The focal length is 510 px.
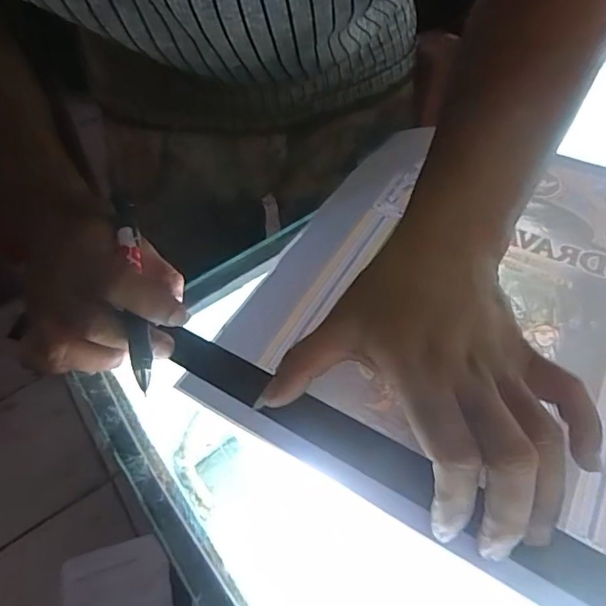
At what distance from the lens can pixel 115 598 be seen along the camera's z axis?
558 millimetres

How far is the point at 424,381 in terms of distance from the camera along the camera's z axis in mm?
240

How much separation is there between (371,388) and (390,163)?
0.232 meters

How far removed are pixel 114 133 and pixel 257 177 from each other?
0.534 ft

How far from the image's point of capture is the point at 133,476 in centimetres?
26.6

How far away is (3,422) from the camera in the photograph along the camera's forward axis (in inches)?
41.29

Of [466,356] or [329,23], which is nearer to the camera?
[466,356]

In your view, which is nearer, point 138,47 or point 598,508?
point 598,508

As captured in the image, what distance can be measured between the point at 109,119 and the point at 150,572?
1.616 ft

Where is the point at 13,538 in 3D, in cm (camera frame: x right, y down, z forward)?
(-51.5, 41.8, 90.9)

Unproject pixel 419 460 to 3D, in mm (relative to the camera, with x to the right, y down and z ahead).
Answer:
(58, 79, 267)

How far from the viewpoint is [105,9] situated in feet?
0.879

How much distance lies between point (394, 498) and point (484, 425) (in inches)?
2.34

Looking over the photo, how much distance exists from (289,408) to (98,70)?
415 mm

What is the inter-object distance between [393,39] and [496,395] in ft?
1.254

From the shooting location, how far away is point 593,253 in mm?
345

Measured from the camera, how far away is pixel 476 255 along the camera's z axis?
10.58 inches

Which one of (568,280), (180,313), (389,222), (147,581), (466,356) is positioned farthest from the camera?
(147,581)

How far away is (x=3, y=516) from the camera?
0.936 meters

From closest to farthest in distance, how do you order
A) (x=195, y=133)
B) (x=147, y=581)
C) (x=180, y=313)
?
(x=180, y=313)
(x=195, y=133)
(x=147, y=581)

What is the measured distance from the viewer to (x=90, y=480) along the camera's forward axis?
978 mm

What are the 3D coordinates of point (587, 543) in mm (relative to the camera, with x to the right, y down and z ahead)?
(126, 106, 242)

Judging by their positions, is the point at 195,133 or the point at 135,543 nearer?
the point at 195,133
